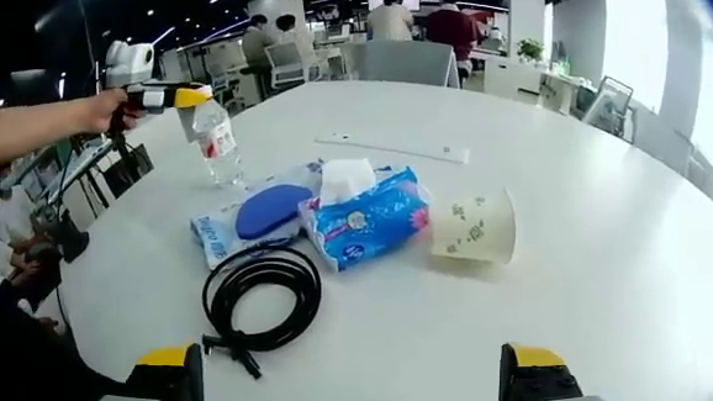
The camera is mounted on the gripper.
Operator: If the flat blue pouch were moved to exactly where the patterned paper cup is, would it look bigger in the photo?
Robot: Yes.
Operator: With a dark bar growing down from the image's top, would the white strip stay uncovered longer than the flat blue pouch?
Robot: No.
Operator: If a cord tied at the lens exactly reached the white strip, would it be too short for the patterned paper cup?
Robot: No.
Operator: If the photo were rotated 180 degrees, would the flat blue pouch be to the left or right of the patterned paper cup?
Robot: Right.
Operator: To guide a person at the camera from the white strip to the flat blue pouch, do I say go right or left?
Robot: Left.
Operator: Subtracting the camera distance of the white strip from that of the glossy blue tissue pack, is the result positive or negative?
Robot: Negative.
